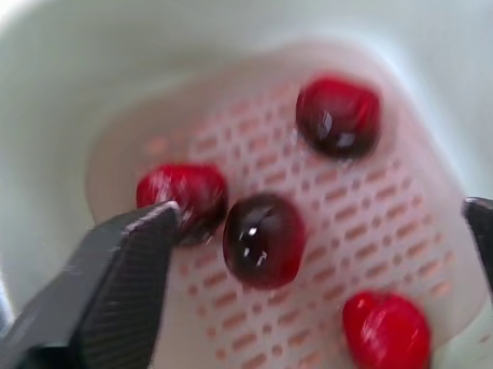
The direct distance between the colander near (174, 56) and the pinched cherry near (264, 243) works out to 6.8 centimeters.
The width across the pinched cherry near (264, 243) works out to 2.7 centimeters.
